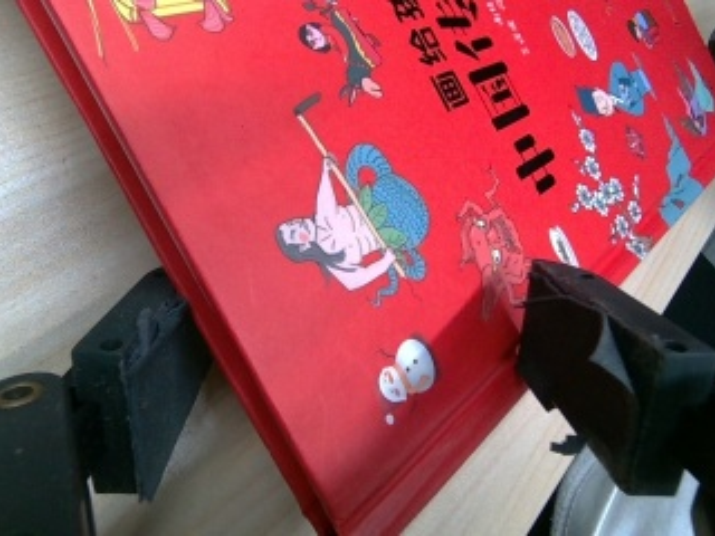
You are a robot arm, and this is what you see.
### Could you estimate how far the spot at pixel (646, 479) is from the camera, in centimeters? No need to be exact. Leave out the unit.
7

### depth check: the spot at pixel (284, 425) beyond the spot at pixel (97, 302)?
nope

### Length of the straight line joining the spot at pixel (97, 302) and the spot at pixel (61, 338), in centimeters? No need to be exact. Leave out the unit.
1

